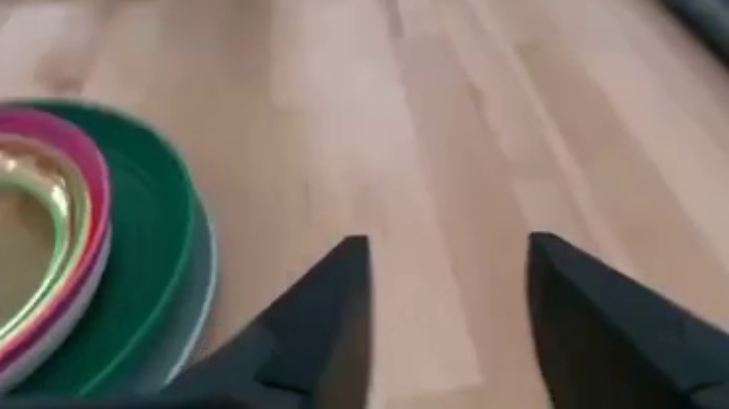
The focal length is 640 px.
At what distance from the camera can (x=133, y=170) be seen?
0.373 m

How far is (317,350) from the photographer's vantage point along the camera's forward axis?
6.8 centimetres

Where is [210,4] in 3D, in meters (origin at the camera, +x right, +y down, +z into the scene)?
(-0.141, -0.183, 0.583)

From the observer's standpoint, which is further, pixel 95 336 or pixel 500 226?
pixel 500 226

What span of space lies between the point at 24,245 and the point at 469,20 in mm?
382

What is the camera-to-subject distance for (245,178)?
1.333ft

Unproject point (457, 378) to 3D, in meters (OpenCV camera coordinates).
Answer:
(0.043, 0.080, 0.299)

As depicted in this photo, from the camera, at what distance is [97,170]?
0.338 m

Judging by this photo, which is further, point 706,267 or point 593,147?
point 593,147

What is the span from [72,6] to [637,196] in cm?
51.3

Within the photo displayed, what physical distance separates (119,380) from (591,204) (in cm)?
26.8

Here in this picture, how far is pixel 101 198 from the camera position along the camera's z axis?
1.064 ft

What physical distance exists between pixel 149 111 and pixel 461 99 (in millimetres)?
225

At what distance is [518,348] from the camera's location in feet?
1.012

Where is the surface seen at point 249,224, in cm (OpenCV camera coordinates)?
(-6.6, 1.1, 37.7)

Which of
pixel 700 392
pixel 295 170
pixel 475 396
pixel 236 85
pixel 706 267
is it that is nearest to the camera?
pixel 700 392

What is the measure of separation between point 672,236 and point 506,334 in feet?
0.394

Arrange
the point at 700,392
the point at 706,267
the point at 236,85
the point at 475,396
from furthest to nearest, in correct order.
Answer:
1. the point at 236,85
2. the point at 706,267
3. the point at 475,396
4. the point at 700,392

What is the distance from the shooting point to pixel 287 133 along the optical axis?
43.9cm

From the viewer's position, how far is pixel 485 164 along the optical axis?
40.6 centimetres

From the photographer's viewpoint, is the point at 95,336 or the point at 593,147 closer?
the point at 95,336

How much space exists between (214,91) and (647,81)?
0.321 meters

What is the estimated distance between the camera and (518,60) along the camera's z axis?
49.4cm
